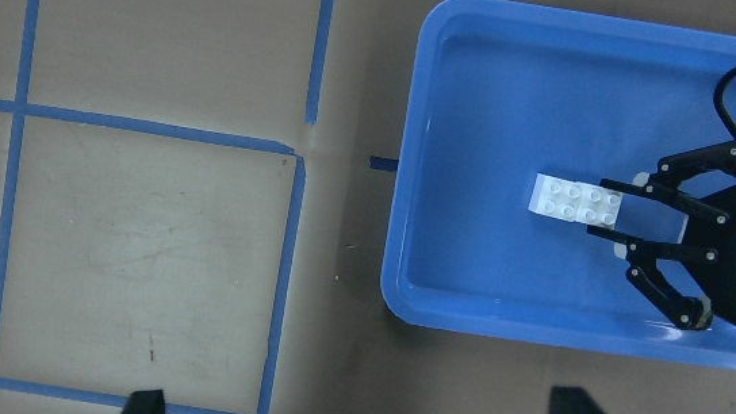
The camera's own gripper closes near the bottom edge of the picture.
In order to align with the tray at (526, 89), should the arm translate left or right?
right

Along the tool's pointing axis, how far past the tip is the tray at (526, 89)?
36.9cm

